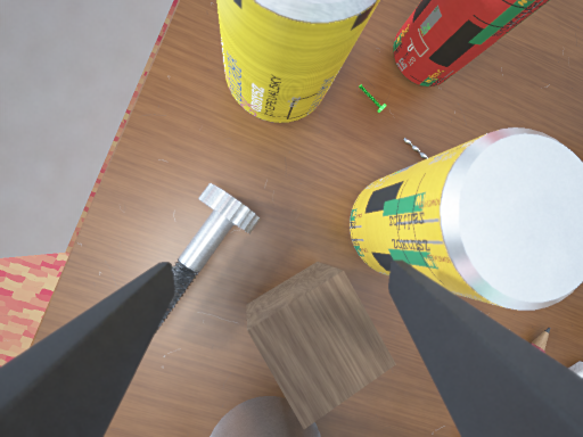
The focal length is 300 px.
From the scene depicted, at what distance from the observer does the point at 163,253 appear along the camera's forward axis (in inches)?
7.87

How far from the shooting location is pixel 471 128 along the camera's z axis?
242mm

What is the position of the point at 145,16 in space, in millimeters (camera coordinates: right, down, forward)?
(-358, -494, 739)

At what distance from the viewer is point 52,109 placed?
1.831 ft

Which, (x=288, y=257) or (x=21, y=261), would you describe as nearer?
(x=288, y=257)

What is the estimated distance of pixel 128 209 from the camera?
0.650ft

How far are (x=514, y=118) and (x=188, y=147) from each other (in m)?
0.259

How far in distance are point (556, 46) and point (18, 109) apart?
705 mm

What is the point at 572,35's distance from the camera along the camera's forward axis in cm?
26.3

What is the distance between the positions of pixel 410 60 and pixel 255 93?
0.119 metres

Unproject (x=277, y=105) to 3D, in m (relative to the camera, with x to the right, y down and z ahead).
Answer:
(-0.009, -0.069, 0.185)

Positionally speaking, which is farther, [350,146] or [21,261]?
[21,261]

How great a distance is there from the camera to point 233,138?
212mm

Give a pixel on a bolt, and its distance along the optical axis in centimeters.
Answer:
(208, 238), 17.9 centimeters

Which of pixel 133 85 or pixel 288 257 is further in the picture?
pixel 133 85

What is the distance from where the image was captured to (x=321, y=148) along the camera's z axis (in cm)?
22.1

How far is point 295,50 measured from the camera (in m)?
0.130

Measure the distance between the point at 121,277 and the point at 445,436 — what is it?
25.7 centimetres

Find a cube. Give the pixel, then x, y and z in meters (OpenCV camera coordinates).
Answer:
(317,340), at (0.013, 0.063, 0.155)

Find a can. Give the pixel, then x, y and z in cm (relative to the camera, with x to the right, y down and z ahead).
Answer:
(482, 220), at (7.2, 0.1, 11.5)
